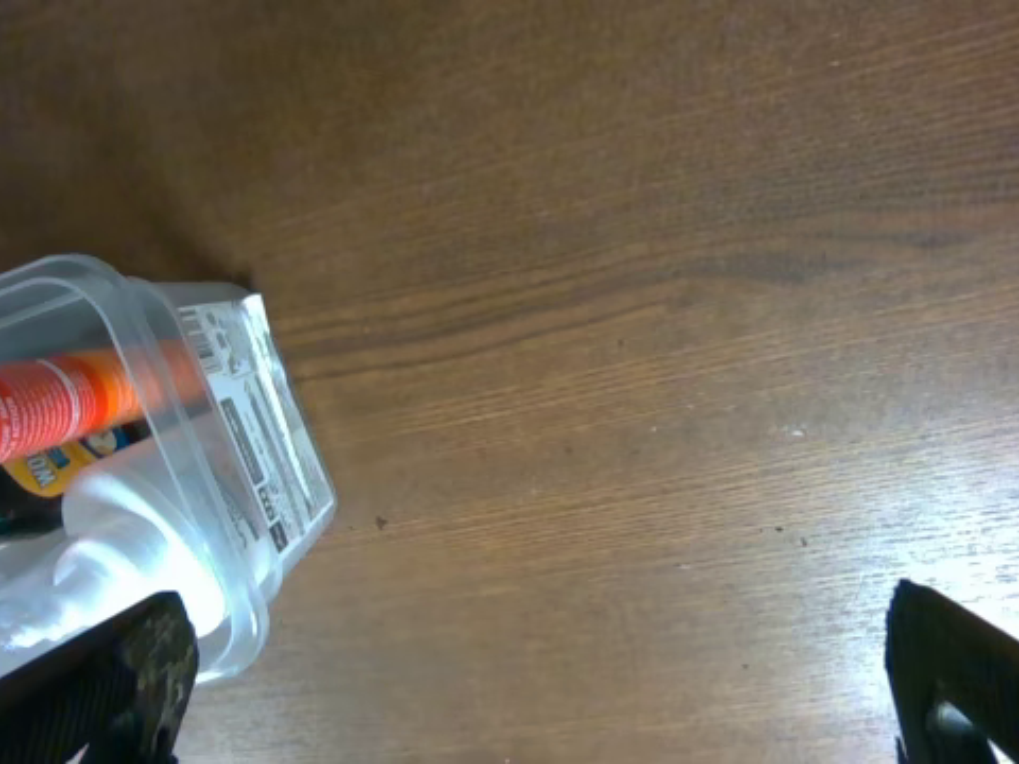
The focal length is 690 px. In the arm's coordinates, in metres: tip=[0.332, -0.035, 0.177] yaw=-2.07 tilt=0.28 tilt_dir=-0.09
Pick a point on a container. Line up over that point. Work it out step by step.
Container: pixel (206, 501)
Going straight down, the gripper lands at: (570, 387)
Offset right in the picture ≈ -0.107 m
Offset up in the picture ≈ -0.022 m
Picture right, in the arm's axes = (cos(yaw), sin(yaw)) = (cos(-2.07), sin(-2.07)) = (-0.479, -0.878)
Picture up, in the arm's axes = (-sin(yaw), cos(yaw)) = (0.878, -0.479)
Move = offset right × picture right + offset up × picture up = -0.107 × (-0.479, -0.878) + (-0.022) × (0.878, -0.479) = (0.032, 0.104) m
New position = tip + move = (0.332, -0.035) + (0.032, 0.104) = (0.364, 0.069) m
Length of the move = √(0.032² + 0.104²) = 0.109 m
Lined up before moving (within 0.02 m)? 0.109 ≥ 0.02, so no
